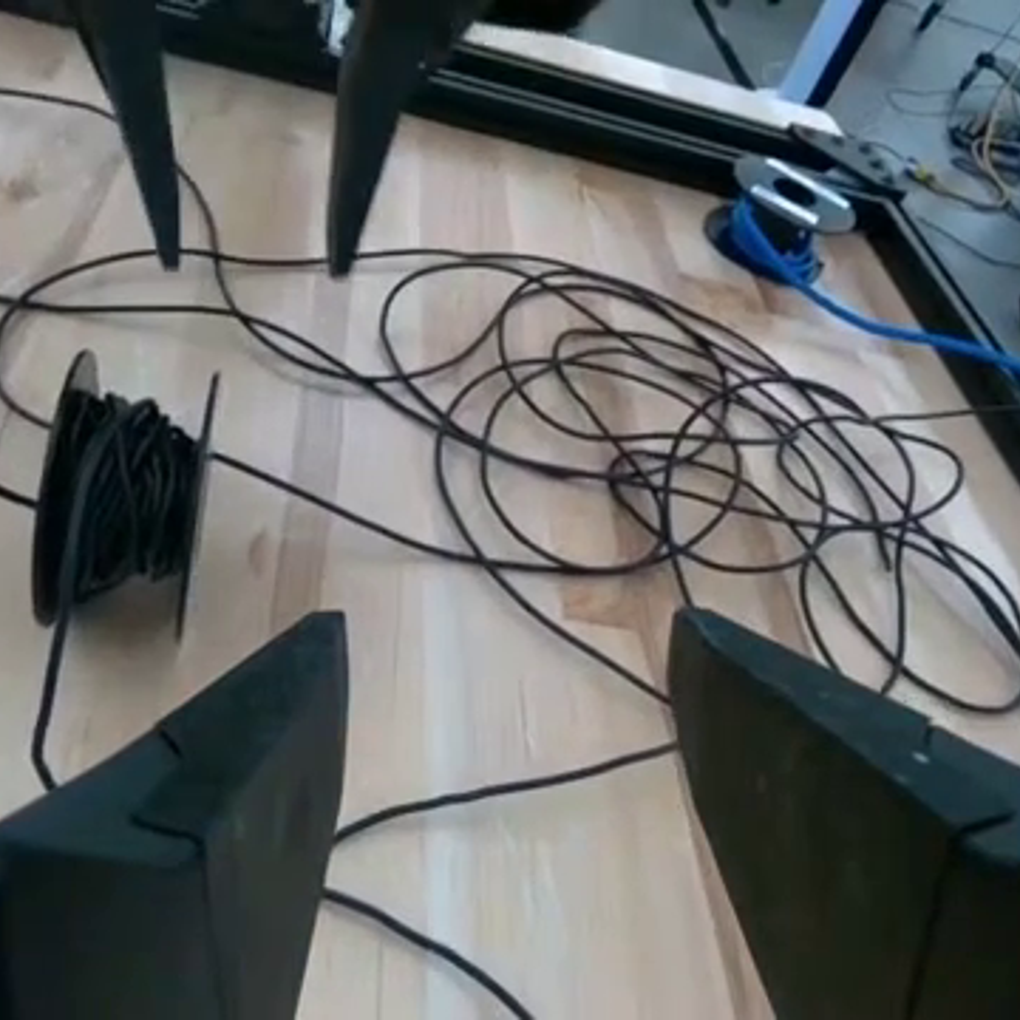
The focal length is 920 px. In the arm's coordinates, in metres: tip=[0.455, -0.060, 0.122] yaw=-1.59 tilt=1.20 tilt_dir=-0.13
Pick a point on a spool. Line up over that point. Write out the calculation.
Spool: at (77, 420)
Going straight down, the gripper lands at: (323, 1012)
Error right in the image ≈ -0.078 m
Error up in the image ≈ 0.104 m
Image right, in the arm's axes = (cos(yaw), sin(yaw)) = (cos(-1.59), sin(-1.59)) = (-0.019, -1.000)
Image up, in the arm's axes = (-sin(yaw), cos(yaw)) = (1.000, -0.019)
Move = error right * image right + error up * image up = -0.078 * (-0.019, -1.000) + 0.104 * (1.000, -0.019) = (0.105, 0.076) m
Goal = tip + move = (0.455, -0.060) + (0.105, 0.076) = (0.560, 0.016) m
Length of the move = sqrt(0.105^2 + 0.076^2) = 0.130 m
Lined up before moving (within 0.02 m)? 0.130 >= 0.02, so no
